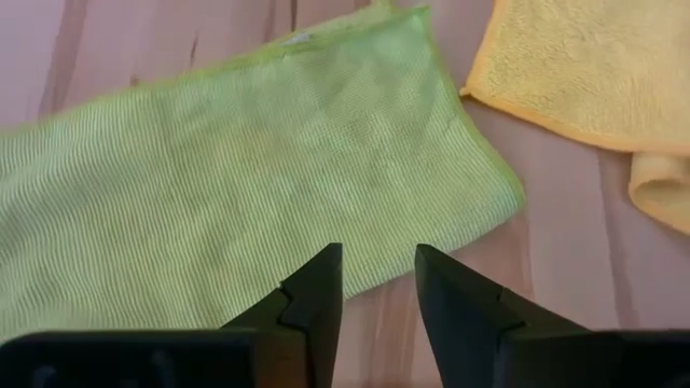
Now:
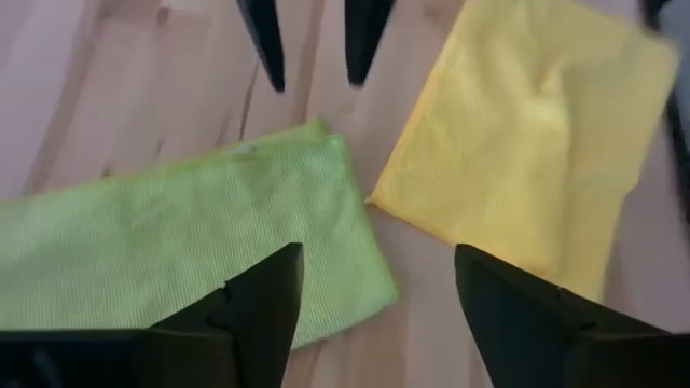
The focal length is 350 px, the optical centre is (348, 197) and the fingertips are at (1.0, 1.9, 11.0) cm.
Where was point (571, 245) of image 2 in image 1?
out of view
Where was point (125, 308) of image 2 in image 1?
[181, 241]
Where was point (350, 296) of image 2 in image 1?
[463, 206]
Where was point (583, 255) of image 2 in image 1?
out of view
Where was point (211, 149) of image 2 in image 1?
[259, 45]
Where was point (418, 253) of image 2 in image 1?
[534, 152]
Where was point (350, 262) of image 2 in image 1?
[452, 166]
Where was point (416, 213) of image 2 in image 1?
[526, 104]
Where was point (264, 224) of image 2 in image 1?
[338, 129]
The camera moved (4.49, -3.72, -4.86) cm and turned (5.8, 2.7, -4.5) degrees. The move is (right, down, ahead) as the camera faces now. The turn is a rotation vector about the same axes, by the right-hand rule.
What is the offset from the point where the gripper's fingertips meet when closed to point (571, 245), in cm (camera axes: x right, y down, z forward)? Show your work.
Same point in image 1: out of view, so can't triangulate
Estimated depth ≈ 24.5 cm
Right of the camera ≈ 15.8 cm
Down from the camera ≈ 3.4 cm
Offset = (right, down, depth) - fingertips = (15.8, 3.4, 24.5) - (1.0, 1.9, 11.0) = (14.8, 1.5, 13.5) cm
If I closed now, would that point be between the fingertips? no
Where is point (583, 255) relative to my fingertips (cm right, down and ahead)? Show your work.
Same point in image 1: out of view, so can't triangulate
Estimated depth ≈ 24.4 cm
Right of the camera ≈ 16.6 cm
Down from the camera ≈ 4.1 cm
Offset = (right, down, depth) - fingertips = (16.6, 4.1, 24.4) - (1.0, 1.9, 11.0) = (15.6, 2.2, 13.4) cm
If I closed now, would that point be between the fingertips? no
